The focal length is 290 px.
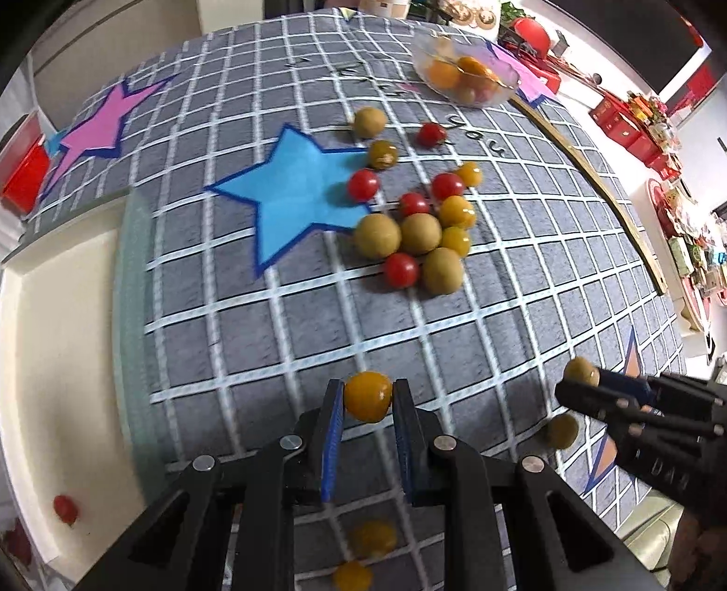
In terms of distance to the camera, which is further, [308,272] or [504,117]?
[504,117]

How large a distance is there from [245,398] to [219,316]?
4.9cm

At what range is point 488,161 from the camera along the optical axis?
220 millimetres

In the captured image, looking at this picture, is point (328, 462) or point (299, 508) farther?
point (299, 508)

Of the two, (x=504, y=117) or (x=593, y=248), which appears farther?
(x=504, y=117)

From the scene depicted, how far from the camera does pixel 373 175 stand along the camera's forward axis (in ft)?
0.58

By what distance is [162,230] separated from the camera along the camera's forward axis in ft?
0.53

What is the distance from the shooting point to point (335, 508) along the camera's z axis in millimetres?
125

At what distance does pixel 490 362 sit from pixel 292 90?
287mm

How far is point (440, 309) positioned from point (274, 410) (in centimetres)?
11.2

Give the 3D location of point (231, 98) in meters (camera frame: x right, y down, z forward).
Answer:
(-0.129, -0.196, 0.212)

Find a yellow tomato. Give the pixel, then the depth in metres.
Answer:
(367,402), 0.109 metres

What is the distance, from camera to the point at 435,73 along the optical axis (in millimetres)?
217

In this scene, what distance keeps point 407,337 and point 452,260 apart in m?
0.05

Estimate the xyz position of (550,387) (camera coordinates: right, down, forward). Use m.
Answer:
(0.131, 0.063, 0.163)

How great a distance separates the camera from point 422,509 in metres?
0.13

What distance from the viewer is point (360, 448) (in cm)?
13.8

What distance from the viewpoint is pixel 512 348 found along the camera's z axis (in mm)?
167
